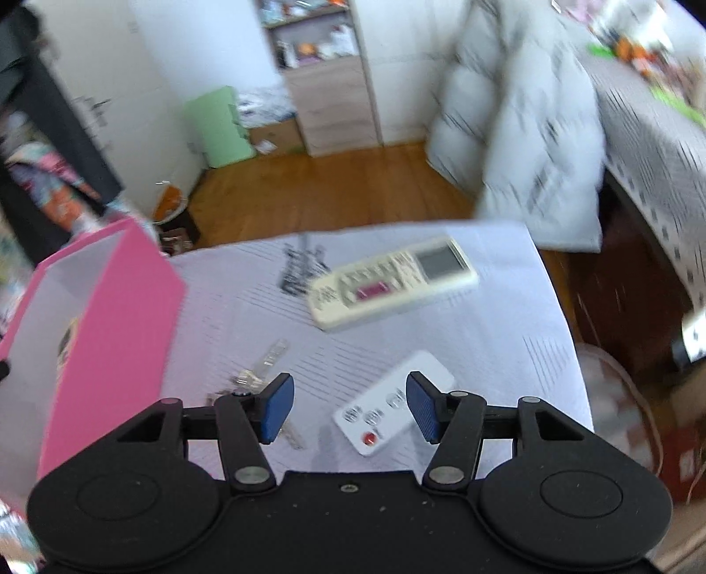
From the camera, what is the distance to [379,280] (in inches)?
10.83

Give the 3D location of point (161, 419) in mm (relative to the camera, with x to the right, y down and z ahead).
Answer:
(-53, 32, 78)

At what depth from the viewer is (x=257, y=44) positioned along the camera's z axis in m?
1.499

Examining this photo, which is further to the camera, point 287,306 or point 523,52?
point 523,52

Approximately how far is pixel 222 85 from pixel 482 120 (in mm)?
1860

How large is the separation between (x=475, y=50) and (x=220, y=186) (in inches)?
72.83

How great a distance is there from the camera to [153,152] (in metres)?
1.599

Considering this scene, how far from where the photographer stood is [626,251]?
1.972 feet

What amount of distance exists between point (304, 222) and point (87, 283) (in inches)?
50.29

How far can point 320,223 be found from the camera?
151.5 cm

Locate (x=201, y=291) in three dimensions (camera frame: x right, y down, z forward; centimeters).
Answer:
(-15.9, -1.6, 32.8)

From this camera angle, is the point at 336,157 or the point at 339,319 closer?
the point at 339,319

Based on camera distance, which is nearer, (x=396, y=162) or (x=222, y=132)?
(x=396, y=162)

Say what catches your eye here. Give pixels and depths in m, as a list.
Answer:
- larger white remote (393, 283): 0.270 m
- white striped cloth (486, 336): 0.238 m
- red button (369, 439): 0.208 m
- pink box (110, 318): 0.214 m

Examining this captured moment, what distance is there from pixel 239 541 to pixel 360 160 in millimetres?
1964

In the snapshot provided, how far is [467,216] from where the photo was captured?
135.1cm

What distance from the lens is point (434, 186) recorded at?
4.994 feet

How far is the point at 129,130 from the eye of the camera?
4.454ft
